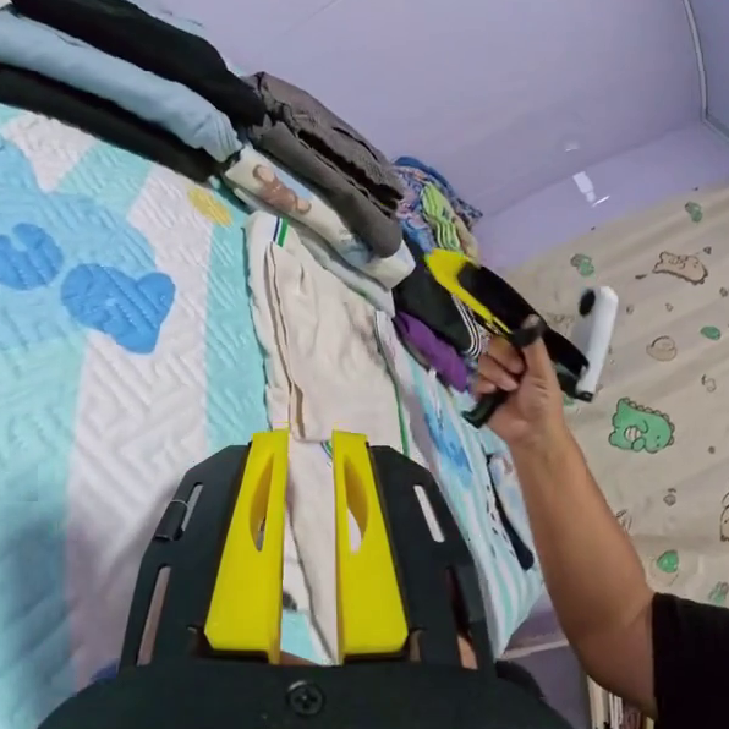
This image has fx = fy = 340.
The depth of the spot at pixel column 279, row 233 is 19.4 in.
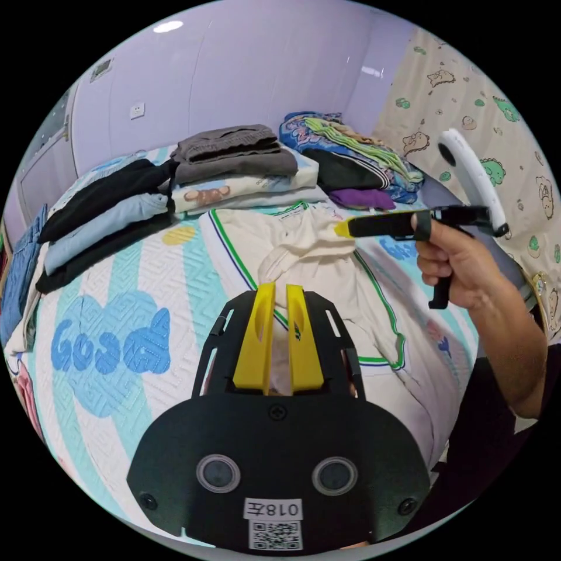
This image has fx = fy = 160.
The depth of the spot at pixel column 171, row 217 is 13.8 in.
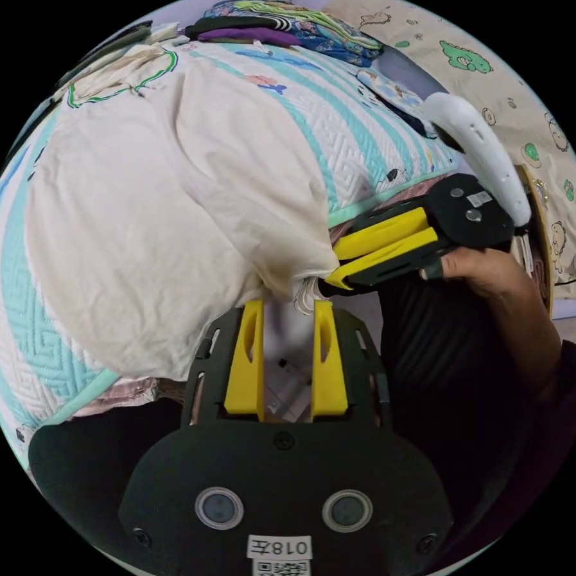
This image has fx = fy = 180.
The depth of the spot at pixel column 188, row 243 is 5.6 in.
